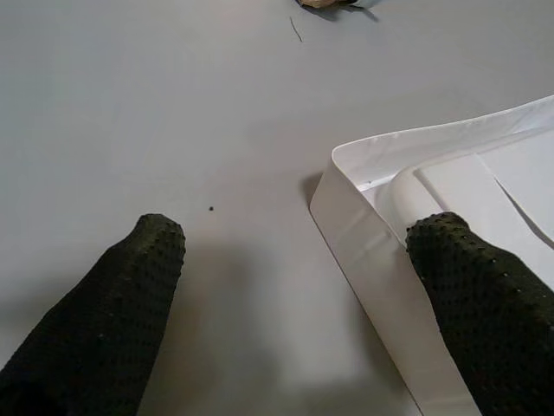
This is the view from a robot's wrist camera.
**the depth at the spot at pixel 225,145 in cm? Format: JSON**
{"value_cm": 15.1}

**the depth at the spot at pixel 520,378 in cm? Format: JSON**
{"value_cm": 6.0}

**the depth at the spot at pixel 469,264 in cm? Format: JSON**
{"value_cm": 7.5}

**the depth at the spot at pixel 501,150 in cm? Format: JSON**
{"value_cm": 15.4}

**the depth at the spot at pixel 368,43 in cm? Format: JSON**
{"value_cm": 21.6}

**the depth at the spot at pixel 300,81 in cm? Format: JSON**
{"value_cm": 18.4}

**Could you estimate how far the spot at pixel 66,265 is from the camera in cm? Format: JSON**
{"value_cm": 11.2}

